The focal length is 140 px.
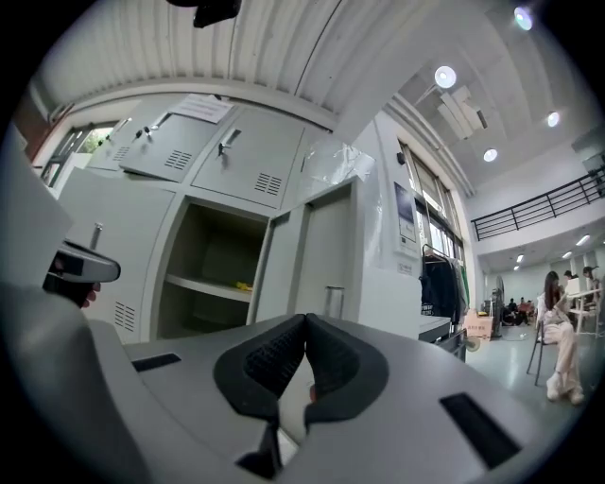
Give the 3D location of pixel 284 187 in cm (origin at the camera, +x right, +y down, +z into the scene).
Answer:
(-6.9, -17.1, 41.1)

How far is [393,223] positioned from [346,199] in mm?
1338

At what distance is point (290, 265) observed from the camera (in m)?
0.25

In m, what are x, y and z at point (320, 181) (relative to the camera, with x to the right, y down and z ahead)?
(0.056, -0.254, 0.555)

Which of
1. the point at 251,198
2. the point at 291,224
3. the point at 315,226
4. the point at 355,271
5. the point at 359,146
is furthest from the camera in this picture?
the point at 359,146

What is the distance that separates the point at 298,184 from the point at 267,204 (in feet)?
0.41

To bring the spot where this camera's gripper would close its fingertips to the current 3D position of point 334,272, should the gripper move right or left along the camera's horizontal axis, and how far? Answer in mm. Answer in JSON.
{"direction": "right", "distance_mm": 43}

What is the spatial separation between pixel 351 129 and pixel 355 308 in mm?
1647

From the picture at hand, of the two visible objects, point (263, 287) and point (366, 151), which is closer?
point (263, 287)

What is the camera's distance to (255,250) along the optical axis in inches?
28.30

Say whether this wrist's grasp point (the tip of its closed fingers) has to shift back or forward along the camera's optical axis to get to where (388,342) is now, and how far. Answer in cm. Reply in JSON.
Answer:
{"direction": "back", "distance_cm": 4.7}

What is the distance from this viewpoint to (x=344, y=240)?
0.622 feet

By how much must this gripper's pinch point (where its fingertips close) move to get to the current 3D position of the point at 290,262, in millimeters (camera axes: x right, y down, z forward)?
(-22, -21, 144)

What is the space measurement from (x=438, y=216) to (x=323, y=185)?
3.40 m

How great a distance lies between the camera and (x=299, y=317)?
0.338 ft

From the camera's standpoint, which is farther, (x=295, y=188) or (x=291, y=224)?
(x=295, y=188)

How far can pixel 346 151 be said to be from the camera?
670 mm

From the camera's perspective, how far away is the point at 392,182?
1465mm

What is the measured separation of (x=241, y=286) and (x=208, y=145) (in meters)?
0.49

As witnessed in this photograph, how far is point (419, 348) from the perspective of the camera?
4.8 cm

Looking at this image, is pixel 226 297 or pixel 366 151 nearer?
pixel 226 297

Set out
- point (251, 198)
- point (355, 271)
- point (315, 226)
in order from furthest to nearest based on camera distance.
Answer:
point (251, 198), point (315, 226), point (355, 271)

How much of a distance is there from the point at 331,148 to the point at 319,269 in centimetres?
66.9

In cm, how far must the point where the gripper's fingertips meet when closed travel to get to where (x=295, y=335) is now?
1.8

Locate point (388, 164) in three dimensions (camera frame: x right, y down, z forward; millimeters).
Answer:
(1056, -1027, 1565)

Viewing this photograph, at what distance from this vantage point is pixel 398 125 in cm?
249.2

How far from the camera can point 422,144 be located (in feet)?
8.99
